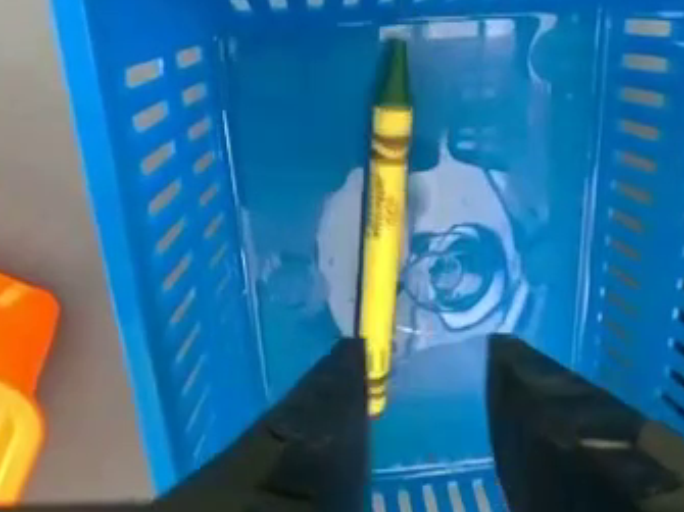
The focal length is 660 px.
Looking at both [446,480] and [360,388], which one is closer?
[360,388]

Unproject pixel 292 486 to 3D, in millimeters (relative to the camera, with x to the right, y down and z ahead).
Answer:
(-4, 21, 62)

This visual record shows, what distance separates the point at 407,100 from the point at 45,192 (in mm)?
84

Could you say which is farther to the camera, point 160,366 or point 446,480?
point 446,480

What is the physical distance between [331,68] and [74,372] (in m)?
0.099

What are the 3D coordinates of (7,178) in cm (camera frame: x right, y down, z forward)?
(-7.5, -1.7, 15.3)

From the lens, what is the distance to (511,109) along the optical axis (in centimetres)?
15.3

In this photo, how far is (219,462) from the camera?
67 mm

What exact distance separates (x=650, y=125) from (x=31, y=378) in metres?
0.132

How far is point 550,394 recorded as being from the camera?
0.081m

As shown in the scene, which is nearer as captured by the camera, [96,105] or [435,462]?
[96,105]

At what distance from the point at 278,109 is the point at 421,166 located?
3.5cm

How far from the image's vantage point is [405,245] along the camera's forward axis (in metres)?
0.163

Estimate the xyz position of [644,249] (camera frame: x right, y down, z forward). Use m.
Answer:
(0.067, -0.001, 0.147)

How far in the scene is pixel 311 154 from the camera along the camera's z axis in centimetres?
15.4

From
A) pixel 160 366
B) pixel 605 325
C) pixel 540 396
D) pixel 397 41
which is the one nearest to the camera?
pixel 540 396

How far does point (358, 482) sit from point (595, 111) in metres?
0.109

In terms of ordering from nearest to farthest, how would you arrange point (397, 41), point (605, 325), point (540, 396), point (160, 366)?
1. point (540, 396)
2. point (160, 366)
3. point (397, 41)
4. point (605, 325)

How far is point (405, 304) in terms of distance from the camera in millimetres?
169

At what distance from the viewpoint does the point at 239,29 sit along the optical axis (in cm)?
14.2

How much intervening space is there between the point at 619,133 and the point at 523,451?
0.092 metres

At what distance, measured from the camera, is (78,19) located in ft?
0.291

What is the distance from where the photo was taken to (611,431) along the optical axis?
0.071m
